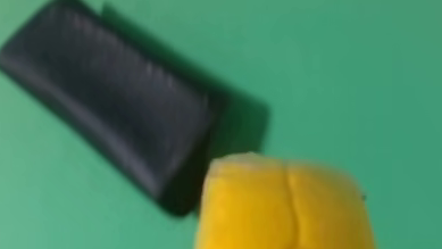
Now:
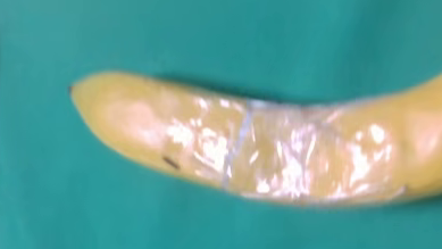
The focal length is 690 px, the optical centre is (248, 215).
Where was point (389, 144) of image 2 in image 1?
out of view
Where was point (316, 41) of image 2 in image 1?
out of view
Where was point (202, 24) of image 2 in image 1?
out of view
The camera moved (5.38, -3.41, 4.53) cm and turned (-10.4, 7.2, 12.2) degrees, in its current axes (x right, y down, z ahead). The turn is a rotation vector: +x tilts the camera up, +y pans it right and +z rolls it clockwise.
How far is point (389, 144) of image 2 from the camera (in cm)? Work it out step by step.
In image 1: out of view, so can't triangulate
Estimated depth ≈ 20.5 cm
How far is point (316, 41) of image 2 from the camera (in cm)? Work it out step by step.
In image 1: out of view, so can't triangulate
Estimated depth ≈ 24.4 cm
